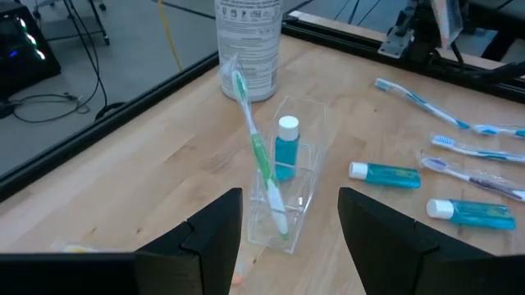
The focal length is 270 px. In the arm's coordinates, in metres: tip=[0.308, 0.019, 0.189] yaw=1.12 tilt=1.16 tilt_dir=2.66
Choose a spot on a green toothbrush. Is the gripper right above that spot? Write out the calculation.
Green toothbrush: pixel (262, 160)
Where the gripper would land: below the image
Error right in the image ~ -0.005 m
Error up in the image ~ 0.122 m
Image right, in the arm's axes = (cos(yaw), sin(yaw)) = (cos(1.12), sin(1.12)) = (0.436, 0.900)
Image up, in the arm's axes = (-sin(yaw), cos(yaw)) = (-0.900, 0.436)
Move = error right * image right + error up * image up = -0.005 * (0.436, 0.900) + 0.122 * (-0.900, 0.436) = (-0.112, 0.049) m
Goal = tip + move = (0.308, 0.019) + (-0.112, 0.049) = (0.196, 0.068) m
Length of the move = sqrt((-0.112)**2 + 0.049**2) = 0.122 m
Lined up (within 0.02 m)? 0.122 >= 0.02, so no
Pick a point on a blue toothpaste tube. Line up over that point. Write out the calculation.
Blue toothpaste tube: pixel (286, 147)
Where the gripper would land: below the image
Error right in the image ~ 0.025 m
Error up in the image ~ 0.163 m
Image right, in the arm's axes = (cos(yaw), sin(yaw)) = (cos(1.12), sin(1.12)) = (0.436, 0.900)
Image up, in the arm's axes = (-sin(yaw), cos(yaw)) = (-0.900, 0.436)
Move = error right * image right + error up * image up = 0.025 * (0.436, 0.900) + 0.163 * (-0.900, 0.436) = (-0.136, 0.094) m
Goal = tip + move = (0.308, 0.019) + (-0.136, 0.094) = (0.172, 0.113) m
Length of the move = sqrt((-0.136)**2 + 0.094**2) = 0.165 m
Already lined up (within 0.02 m)? 0.165 >= 0.02, so no
